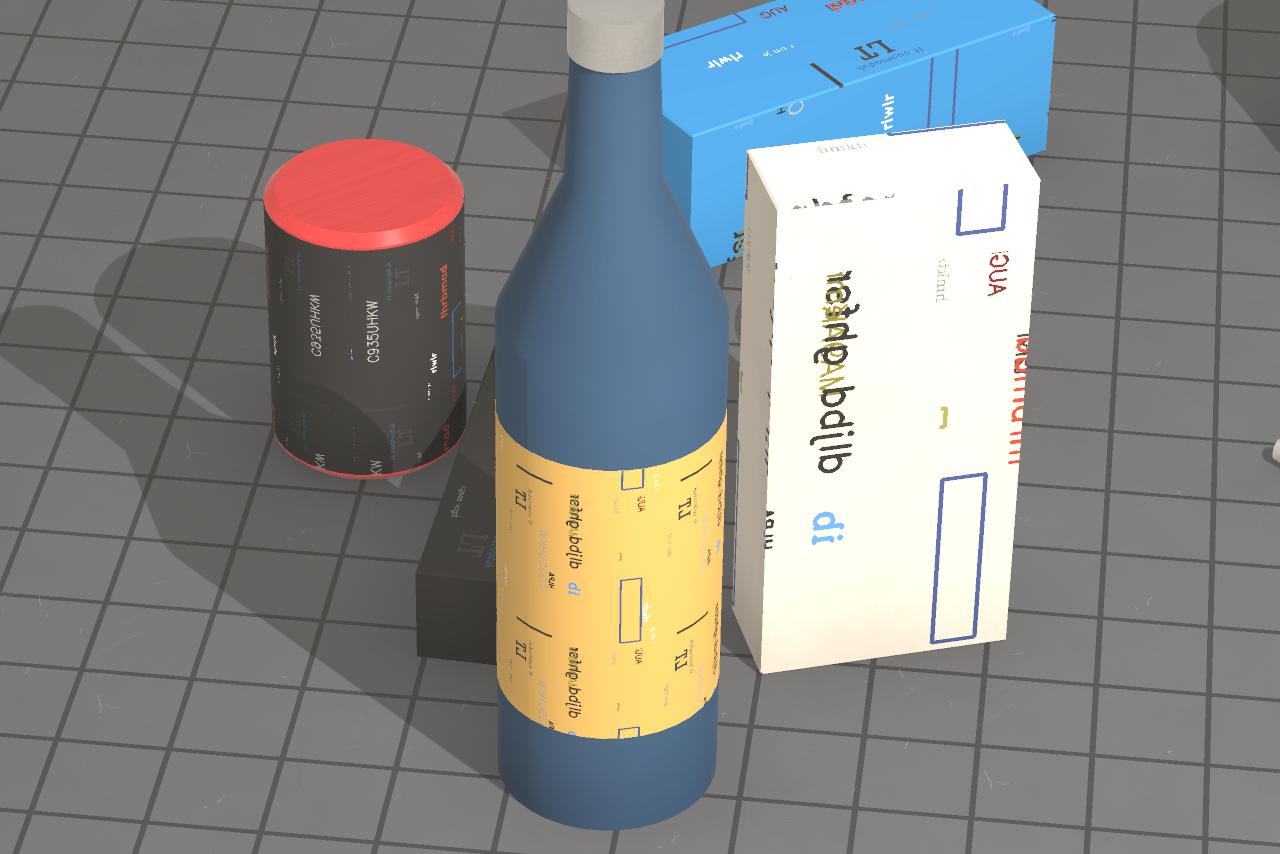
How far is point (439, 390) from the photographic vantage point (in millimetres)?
1685

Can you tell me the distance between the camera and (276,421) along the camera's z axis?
1.706m

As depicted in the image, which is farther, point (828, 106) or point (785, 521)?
point (828, 106)

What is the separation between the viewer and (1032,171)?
1.512m

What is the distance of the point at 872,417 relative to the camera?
1.549m

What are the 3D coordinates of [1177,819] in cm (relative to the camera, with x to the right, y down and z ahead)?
(18.4, 13.4, 154.0)

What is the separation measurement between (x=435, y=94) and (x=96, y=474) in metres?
0.306

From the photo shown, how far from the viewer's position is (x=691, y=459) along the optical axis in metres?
1.455

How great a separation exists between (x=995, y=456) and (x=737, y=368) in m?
0.212

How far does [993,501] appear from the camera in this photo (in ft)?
5.193

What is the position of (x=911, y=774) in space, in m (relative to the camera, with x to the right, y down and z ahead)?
(0.094, 0.120, 1.558)

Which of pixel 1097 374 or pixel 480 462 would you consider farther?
pixel 1097 374

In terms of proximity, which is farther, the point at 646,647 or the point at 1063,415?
the point at 1063,415

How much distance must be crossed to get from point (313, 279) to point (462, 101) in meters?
0.296

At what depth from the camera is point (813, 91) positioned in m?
1.807

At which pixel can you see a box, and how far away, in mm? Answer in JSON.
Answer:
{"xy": [881, 392], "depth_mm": 1544}

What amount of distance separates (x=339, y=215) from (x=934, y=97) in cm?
31.1

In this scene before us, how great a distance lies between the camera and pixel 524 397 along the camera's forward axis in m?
1.444
